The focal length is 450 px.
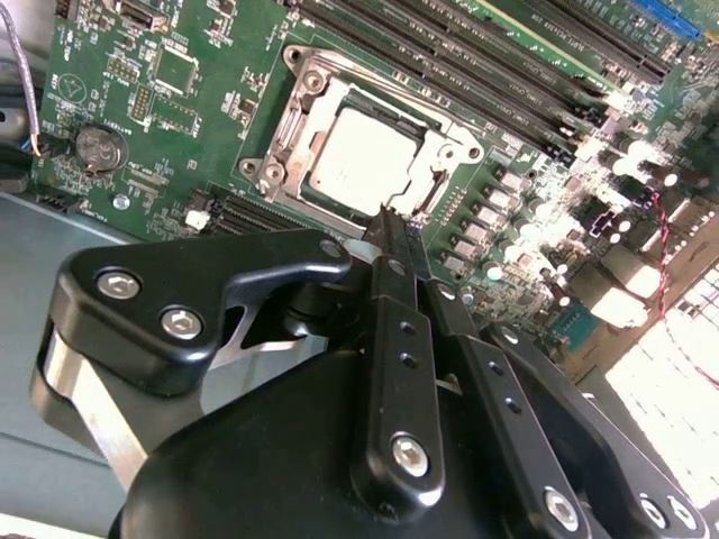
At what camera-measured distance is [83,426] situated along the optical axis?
0.078 meters

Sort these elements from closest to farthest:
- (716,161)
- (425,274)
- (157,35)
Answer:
(425,274), (157,35), (716,161)

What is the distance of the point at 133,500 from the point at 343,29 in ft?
0.613

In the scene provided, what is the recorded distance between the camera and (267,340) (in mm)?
105

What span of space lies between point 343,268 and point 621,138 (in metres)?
0.177

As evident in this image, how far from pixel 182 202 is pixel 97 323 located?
17.2 centimetres

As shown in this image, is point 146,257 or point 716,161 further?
point 716,161

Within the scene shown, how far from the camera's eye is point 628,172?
0.220 m

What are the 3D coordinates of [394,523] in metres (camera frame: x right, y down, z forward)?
(0.005, 0.035, 0.061)

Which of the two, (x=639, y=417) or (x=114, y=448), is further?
(x=639, y=417)

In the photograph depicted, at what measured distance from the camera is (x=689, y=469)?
180 mm

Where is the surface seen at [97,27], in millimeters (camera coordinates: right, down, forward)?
(-112, -102, 188)

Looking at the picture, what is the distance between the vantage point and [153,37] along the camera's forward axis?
0.190m

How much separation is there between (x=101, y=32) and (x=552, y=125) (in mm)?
204

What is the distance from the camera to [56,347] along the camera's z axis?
7.3 cm

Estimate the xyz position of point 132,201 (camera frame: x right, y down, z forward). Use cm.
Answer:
(-11.6, -3.4, 22.6)

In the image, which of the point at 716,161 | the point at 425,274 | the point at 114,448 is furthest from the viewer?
the point at 716,161

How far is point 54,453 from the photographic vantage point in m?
0.135

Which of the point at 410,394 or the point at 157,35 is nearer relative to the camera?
the point at 410,394

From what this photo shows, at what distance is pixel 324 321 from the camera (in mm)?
110

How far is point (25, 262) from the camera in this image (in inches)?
7.48

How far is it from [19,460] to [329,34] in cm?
18.9

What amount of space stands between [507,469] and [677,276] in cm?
20.2
